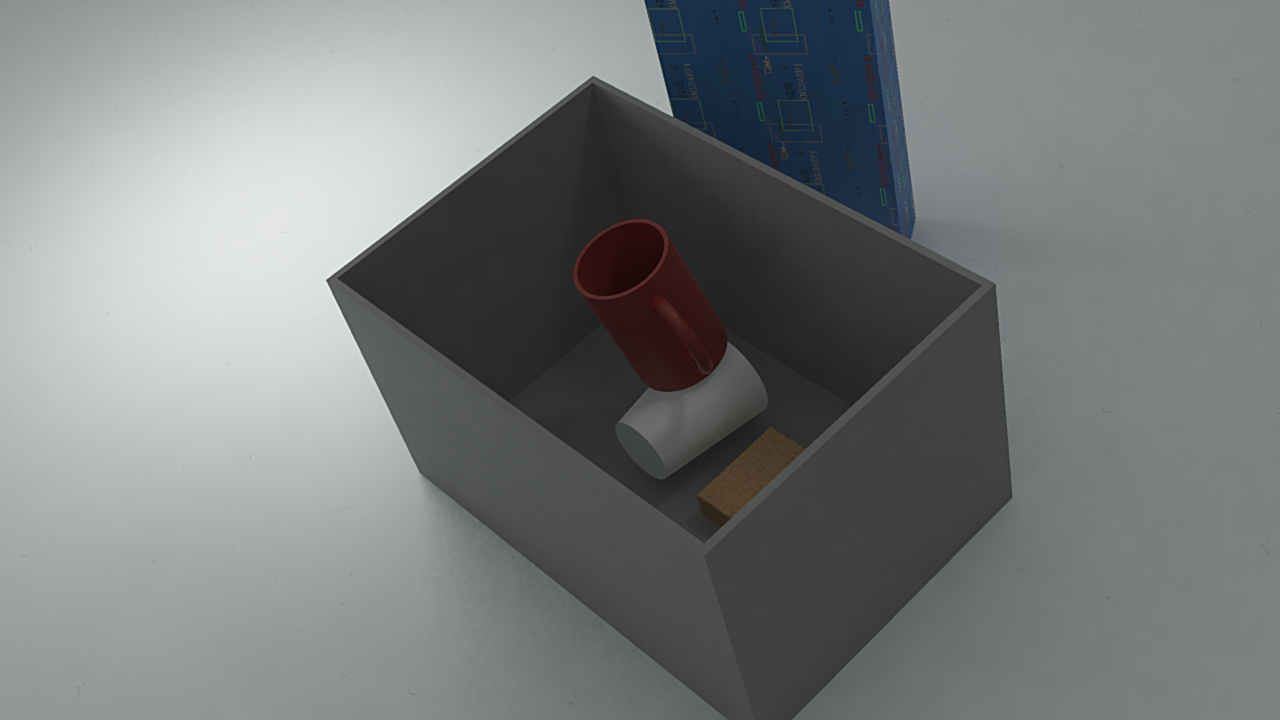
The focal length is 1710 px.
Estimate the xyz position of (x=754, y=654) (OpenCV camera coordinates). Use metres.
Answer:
(0.071, 0.183, 1.060)

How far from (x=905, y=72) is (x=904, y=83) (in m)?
0.016

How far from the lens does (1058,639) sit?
1134mm

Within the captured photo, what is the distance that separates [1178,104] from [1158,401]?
0.331m

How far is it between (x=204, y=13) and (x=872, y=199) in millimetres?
878

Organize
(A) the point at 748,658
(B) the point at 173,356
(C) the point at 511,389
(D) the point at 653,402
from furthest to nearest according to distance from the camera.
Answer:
(B) the point at 173,356, (C) the point at 511,389, (D) the point at 653,402, (A) the point at 748,658

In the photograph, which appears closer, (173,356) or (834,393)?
(834,393)

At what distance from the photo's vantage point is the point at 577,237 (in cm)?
134.6

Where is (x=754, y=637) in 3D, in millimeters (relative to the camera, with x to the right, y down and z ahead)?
(70, 171, 1050)

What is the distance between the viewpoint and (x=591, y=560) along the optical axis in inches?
45.09

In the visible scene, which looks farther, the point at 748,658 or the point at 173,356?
the point at 173,356

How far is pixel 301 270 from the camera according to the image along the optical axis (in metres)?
1.546

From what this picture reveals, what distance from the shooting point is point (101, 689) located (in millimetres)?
1273

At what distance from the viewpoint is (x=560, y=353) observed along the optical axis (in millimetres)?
1396

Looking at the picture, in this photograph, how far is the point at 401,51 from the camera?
1742 millimetres

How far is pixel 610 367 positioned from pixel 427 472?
17.1 cm

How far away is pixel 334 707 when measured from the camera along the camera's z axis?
1219mm
